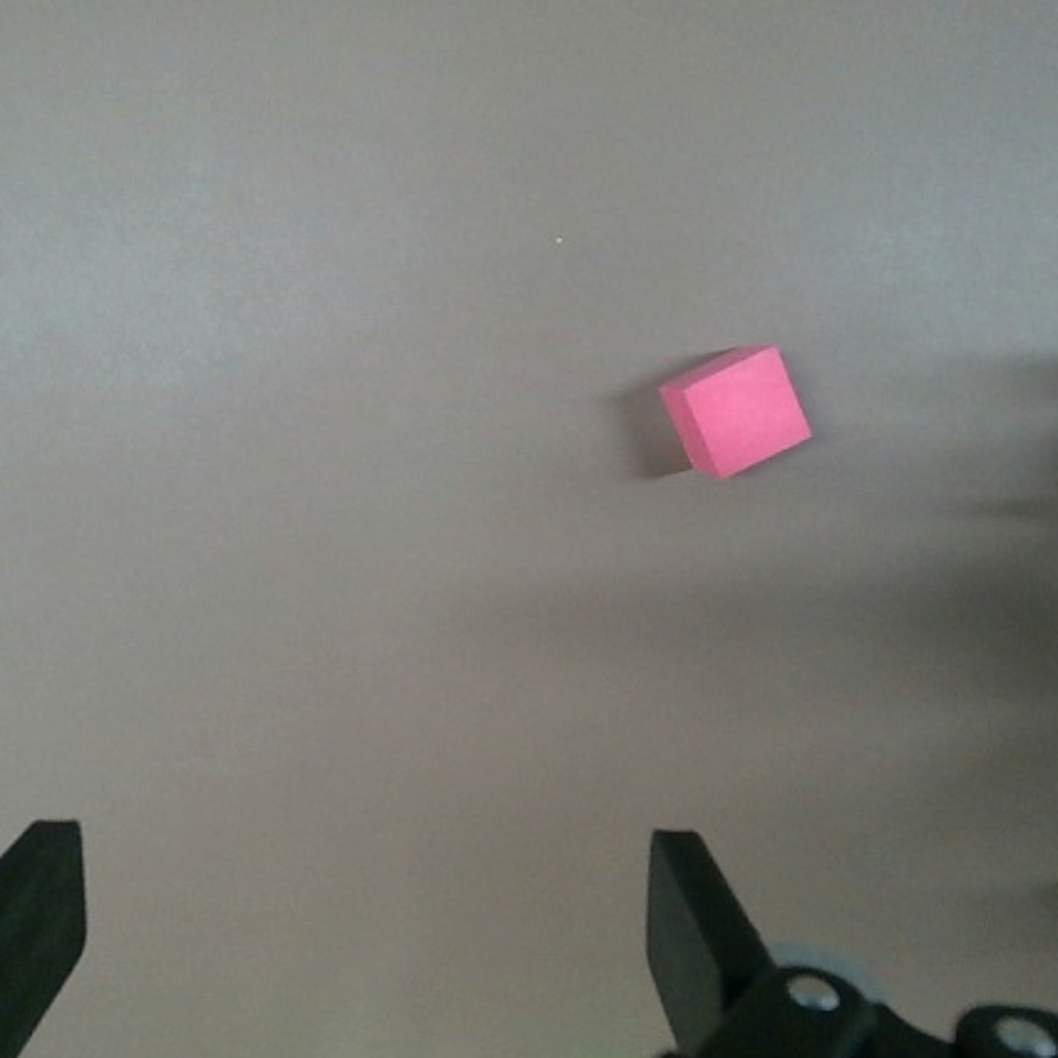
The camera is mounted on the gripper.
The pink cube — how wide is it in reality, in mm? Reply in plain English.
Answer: About 69 mm.
